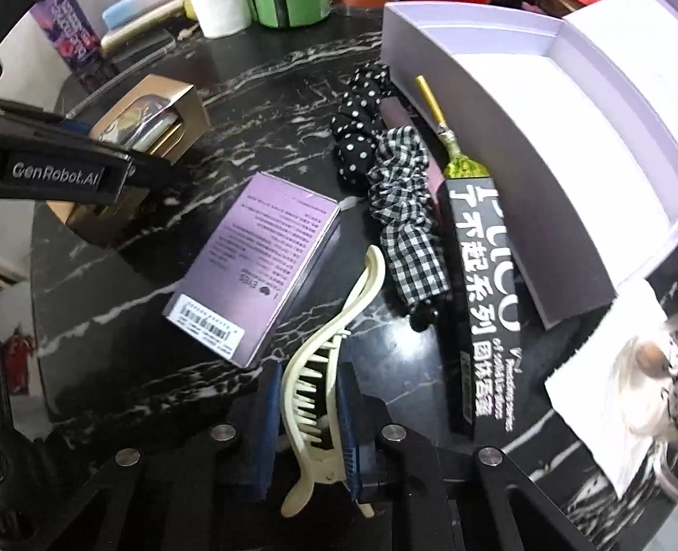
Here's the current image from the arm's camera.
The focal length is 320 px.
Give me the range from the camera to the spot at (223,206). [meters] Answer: 0.172 meters
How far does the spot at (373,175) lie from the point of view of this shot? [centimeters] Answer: 14.7 centimeters
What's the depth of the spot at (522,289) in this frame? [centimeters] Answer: 15.7 centimeters
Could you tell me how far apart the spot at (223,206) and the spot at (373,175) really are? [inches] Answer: 3.4 inches
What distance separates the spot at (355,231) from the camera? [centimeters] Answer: 16.7 centimeters
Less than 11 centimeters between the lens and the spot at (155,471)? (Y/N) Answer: Y
